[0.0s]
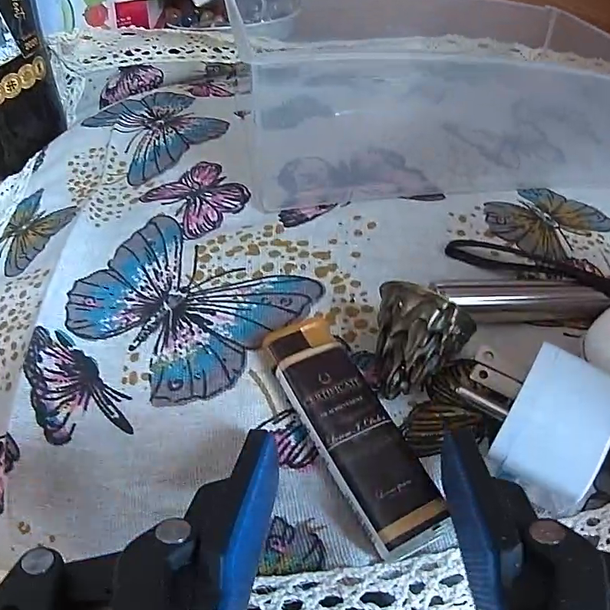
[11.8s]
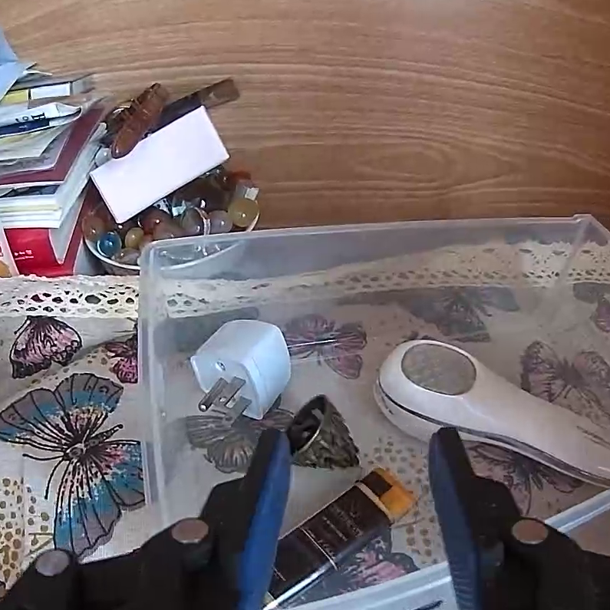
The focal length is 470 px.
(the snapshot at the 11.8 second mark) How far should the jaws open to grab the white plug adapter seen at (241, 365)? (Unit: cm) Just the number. 4.6
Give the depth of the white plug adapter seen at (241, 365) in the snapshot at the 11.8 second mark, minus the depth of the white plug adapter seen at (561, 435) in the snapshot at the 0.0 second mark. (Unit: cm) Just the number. 8.6
